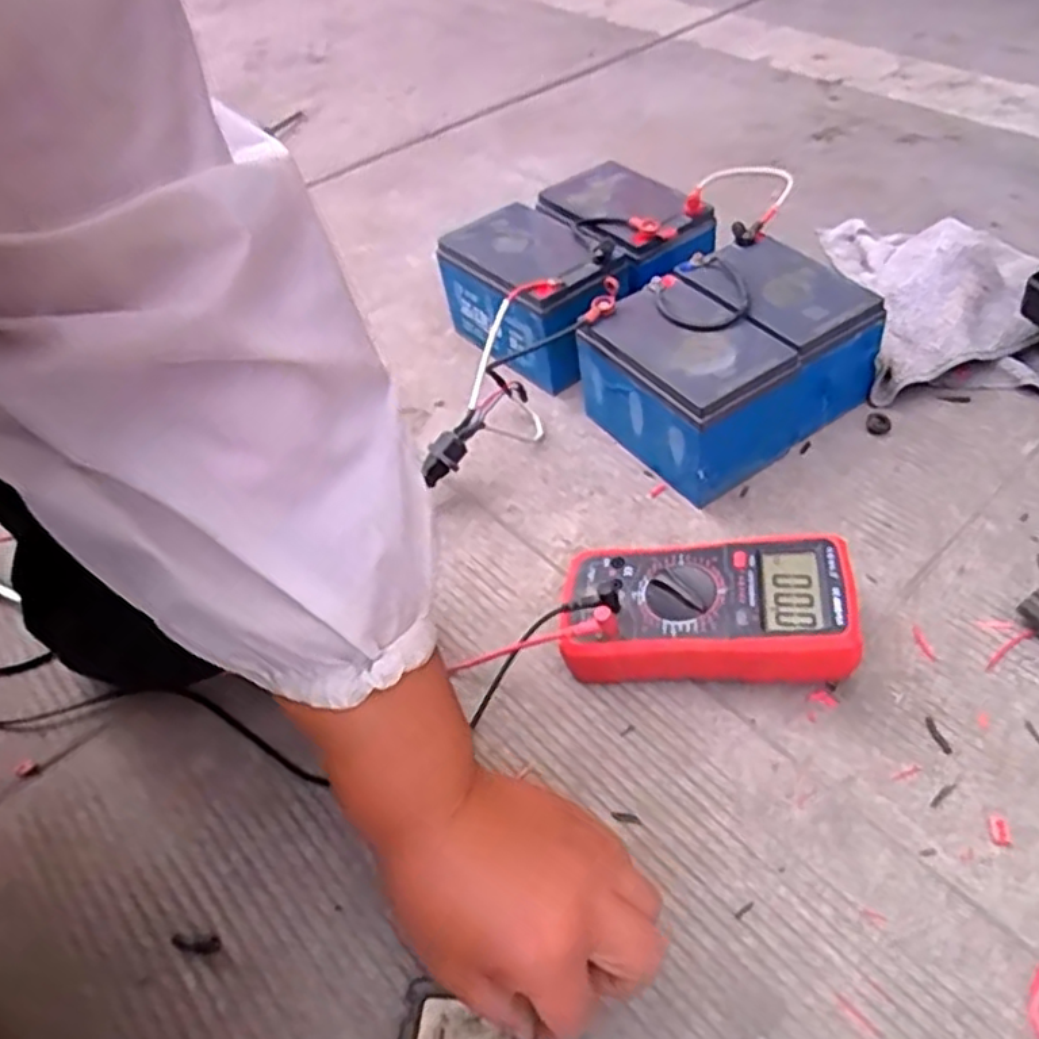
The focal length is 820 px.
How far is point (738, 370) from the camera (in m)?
0.623
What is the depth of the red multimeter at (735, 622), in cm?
53.5
